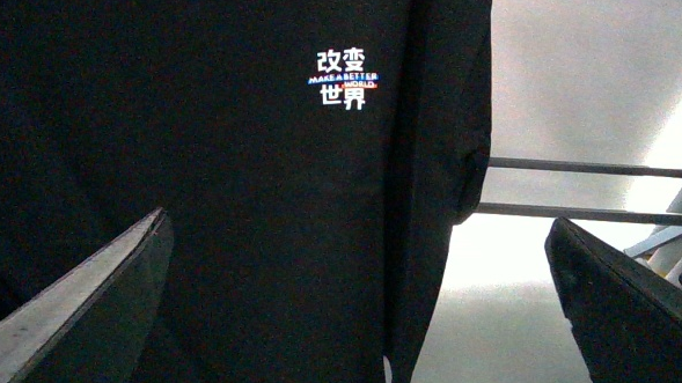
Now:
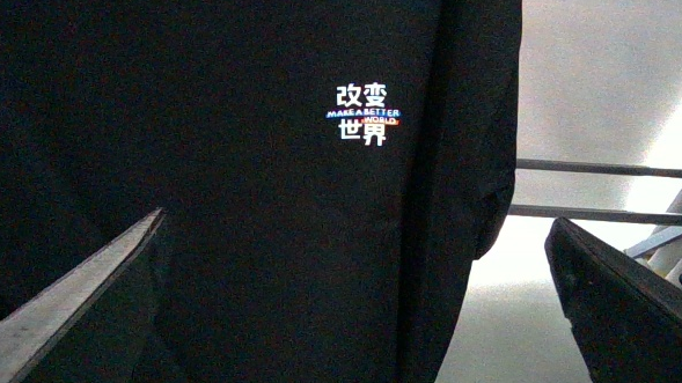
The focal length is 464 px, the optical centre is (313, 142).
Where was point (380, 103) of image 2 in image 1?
[358, 67]
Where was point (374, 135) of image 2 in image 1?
[354, 100]
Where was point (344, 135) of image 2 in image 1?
[325, 101]
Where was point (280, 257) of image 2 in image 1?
[270, 225]
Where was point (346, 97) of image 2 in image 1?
[327, 63]
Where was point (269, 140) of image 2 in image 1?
[254, 107]
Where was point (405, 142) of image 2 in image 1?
[384, 105]
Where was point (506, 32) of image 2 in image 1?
out of view
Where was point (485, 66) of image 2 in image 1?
[457, 28]
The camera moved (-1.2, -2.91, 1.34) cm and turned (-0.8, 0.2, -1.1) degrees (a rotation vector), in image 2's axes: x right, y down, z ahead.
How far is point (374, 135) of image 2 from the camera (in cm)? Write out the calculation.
Same point in image 1: (354, 100)
Lens distortion: small
With the camera's turn undone = (354, 100) rotated by (0.8, -0.2, 1.1) degrees = (353, 94)
Disparity in y = 94 - 135 = -41 px
Pixels from centre = 94 - 142 = -48 px
Depth = (focal length × move down - pixels from centre × move ahead) / disparity = (464 × (-2.91) - (-48) × 1.34) / (-41) = (-1350.24 - (-64.32)) / (-41) = -1285.92 / (-41) = 31.4 cm
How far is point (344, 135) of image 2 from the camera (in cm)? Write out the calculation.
Same point in image 1: (325, 101)
Lens distortion: small
With the camera's turn undone = (325, 101) rotated by (0.8, -0.2, 1.1) degrees = (324, 95)
Disparity in y = 95 - 135 = -40 px
Pixels from centre = 95 - 142 = -47 px
Depth = (focal length × move down - pixels from centre × move ahead) / disparity = (464 × (-2.91) - (-47) × 1.34) / (-40) = (-1350.24 - (-62.98)) / (-40) = -1287.26 / (-40) = 32.2 cm
